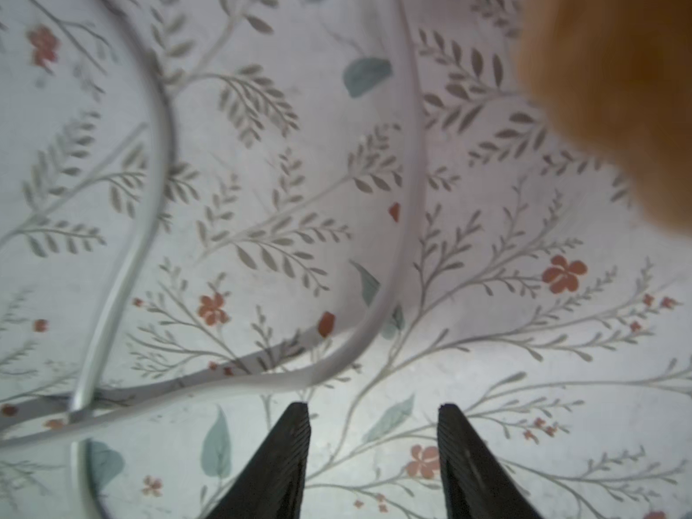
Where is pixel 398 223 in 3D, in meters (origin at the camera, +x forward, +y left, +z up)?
(0.113, -0.021, 0.013)

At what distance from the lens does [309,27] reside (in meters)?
0.11

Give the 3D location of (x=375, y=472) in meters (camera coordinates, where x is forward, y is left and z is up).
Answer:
(0.129, -0.014, -0.086)

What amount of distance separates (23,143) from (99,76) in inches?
1.72

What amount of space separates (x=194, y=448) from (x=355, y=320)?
0.310 ft

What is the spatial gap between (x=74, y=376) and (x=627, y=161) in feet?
0.80

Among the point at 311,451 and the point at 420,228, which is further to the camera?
the point at 311,451

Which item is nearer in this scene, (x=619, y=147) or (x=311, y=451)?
(x=619, y=147)

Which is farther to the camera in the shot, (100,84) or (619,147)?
(100,84)

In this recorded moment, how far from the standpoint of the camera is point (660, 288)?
99 mm

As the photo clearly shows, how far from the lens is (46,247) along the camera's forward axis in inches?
5.48

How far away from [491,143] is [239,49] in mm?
99

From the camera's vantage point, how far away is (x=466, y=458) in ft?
0.23

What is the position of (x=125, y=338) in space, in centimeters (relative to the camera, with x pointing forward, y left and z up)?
(14.0, 9.6, -3.2)

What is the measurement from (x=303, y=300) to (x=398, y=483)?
0.280ft

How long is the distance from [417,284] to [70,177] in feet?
0.49

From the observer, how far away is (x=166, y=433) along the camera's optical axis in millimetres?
143

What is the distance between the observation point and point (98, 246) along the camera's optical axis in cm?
13.5

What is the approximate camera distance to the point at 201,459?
14.3 cm

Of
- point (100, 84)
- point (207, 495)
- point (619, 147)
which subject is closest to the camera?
point (619, 147)

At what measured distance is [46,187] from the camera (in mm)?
135

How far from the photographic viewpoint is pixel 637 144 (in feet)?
0.31

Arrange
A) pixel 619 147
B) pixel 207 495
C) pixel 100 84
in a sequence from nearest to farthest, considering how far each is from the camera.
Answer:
pixel 619 147 → pixel 100 84 → pixel 207 495
